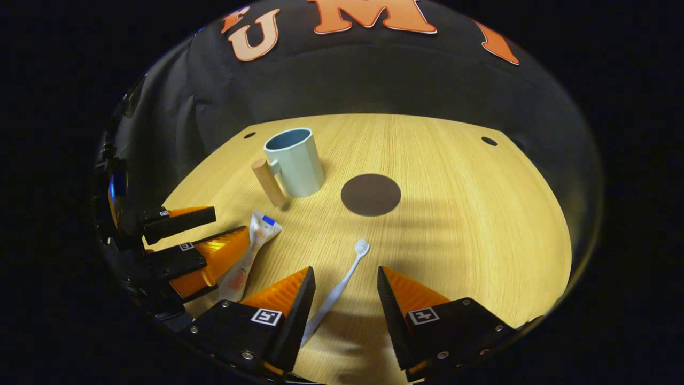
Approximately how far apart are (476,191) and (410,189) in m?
0.117

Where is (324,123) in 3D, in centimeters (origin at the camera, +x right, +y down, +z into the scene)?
(-6.1, -25.7, 47.5)

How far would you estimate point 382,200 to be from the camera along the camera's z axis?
0.738ft

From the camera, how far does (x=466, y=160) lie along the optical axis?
0.270m

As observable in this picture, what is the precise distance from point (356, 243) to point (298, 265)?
71 millimetres

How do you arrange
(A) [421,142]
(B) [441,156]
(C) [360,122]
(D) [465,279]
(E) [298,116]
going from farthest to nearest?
(E) [298,116] > (C) [360,122] > (A) [421,142] > (B) [441,156] > (D) [465,279]

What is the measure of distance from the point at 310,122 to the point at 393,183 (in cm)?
40.2

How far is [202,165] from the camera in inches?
17.48

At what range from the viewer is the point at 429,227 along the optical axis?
7.29 inches

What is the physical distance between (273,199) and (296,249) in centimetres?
7.7

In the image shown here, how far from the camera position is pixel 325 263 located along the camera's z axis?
0.172m

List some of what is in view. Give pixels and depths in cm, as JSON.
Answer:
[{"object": "toothbrush", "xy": [336, 291], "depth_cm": 14.4}, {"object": "cup", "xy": [294, 160], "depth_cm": 20.3}, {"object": "dark coaster", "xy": [371, 194], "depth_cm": 23.6}]

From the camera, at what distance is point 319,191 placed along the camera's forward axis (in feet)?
0.837

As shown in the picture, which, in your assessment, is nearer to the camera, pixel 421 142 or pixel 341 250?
pixel 341 250

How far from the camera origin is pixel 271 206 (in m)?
0.247

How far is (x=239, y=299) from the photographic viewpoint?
0.130 m

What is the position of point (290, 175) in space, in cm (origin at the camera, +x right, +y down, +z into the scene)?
(-7.0, -3.4, 21.8)

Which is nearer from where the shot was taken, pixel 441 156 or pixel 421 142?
pixel 441 156
